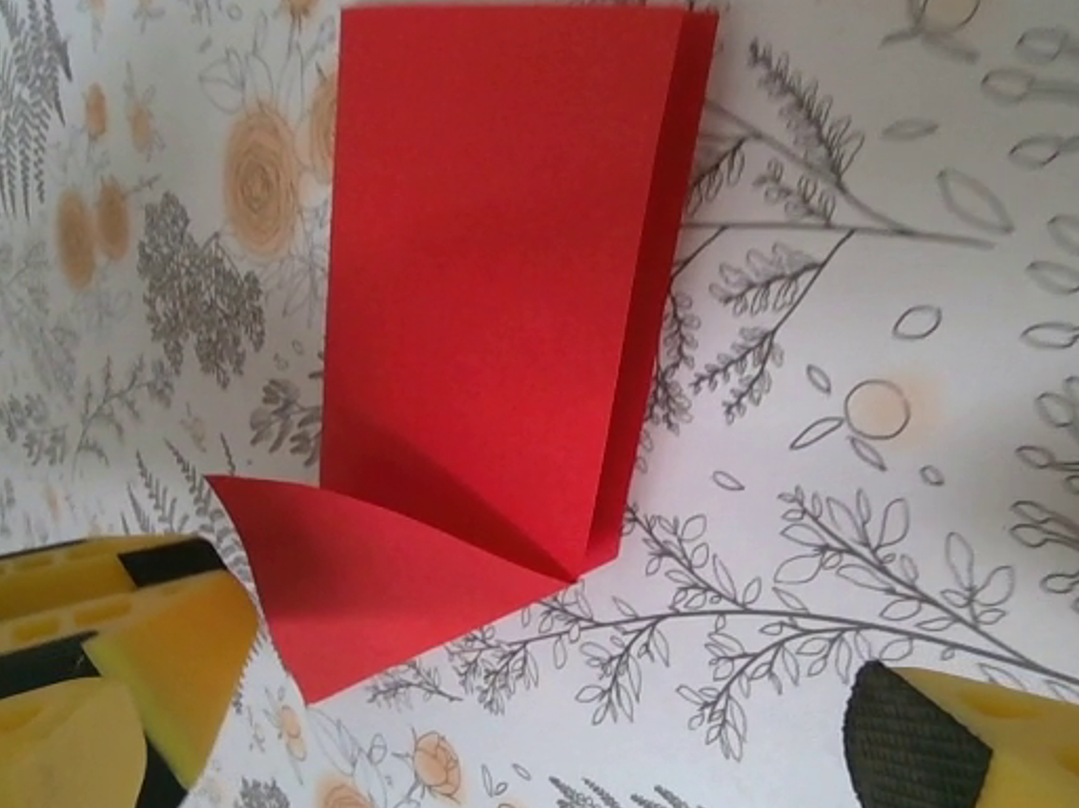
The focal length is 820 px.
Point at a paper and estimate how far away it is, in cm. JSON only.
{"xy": [514, 144], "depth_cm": 14.7}
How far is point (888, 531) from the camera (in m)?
0.12
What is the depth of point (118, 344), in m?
0.31
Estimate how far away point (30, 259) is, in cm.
37.4
